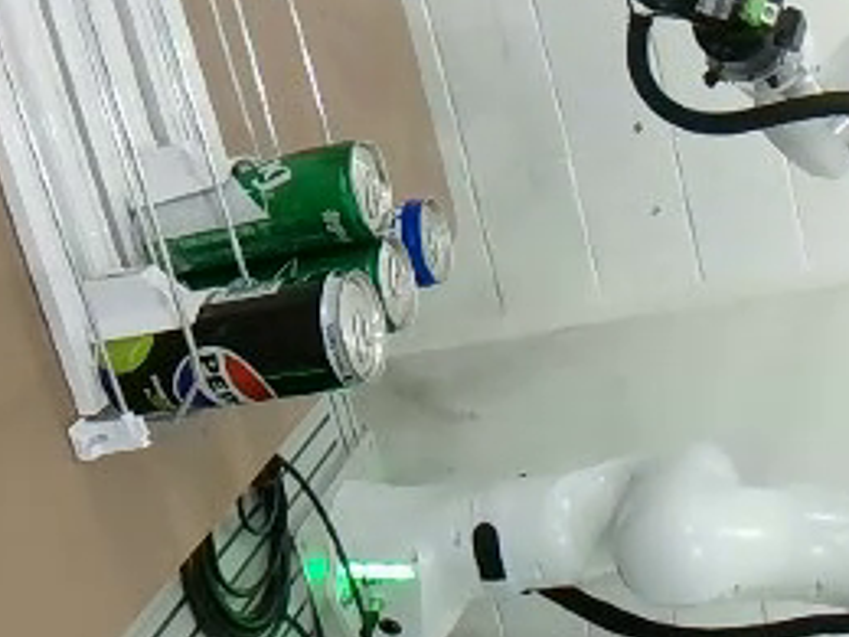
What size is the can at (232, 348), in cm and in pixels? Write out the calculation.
True size ≈ 13.7 cm
Endpoints: (108, 370), (384, 322)
Apparent size = √((384 - 108)² + (370 - 322)²) = 280 px
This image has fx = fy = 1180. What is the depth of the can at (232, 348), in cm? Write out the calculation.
Depth = focal length · true size / apparent size = 1180 · 13.7 / 280 = 57.7 cm
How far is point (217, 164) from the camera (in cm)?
70.3
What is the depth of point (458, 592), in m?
1.11
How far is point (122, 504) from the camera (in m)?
0.61
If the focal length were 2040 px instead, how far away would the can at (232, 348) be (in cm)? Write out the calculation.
Depth = focal length · true size / apparent size = 2040 · 13.7 / 280 = 99.8 cm
